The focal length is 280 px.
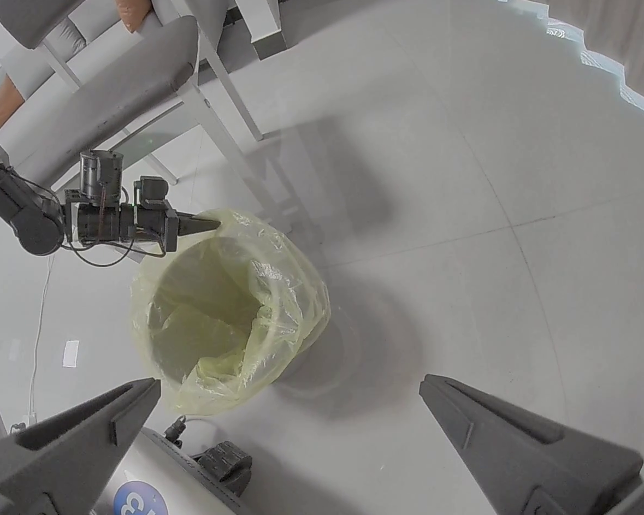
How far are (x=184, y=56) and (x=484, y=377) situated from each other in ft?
2.259

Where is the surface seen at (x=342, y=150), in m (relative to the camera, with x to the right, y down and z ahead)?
(0.060, -0.286, 0.735)

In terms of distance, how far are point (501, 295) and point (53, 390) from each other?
4.293ft

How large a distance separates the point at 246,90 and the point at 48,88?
111.7cm

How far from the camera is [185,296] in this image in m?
0.426

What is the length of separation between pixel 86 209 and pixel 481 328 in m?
0.656

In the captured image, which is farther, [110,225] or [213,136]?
[213,136]

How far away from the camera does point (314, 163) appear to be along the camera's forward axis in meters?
0.742

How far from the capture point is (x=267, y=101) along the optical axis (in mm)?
921

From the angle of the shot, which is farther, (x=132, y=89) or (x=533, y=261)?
(x=533, y=261)

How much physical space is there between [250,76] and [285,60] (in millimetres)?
164

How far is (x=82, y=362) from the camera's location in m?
0.672

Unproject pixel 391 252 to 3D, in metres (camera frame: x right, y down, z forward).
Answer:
(0.147, -0.011, 0.592)

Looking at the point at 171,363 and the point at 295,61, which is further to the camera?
the point at 295,61

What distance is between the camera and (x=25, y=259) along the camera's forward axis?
1.008 metres

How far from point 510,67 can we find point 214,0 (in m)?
1.381

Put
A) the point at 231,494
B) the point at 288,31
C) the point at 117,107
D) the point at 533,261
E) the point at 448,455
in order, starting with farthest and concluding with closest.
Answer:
the point at 288,31
the point at 533,261
the point at 448,455
the point at 231,494
the point at 117,107

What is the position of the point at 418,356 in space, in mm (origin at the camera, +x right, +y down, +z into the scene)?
(179, 182, 502)

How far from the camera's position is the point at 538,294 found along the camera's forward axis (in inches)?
19.02

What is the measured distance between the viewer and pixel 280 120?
0.855 m

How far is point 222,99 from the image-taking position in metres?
1.019

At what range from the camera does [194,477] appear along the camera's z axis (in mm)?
302

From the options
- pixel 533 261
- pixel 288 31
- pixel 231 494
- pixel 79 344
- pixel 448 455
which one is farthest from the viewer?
pixel 288 31
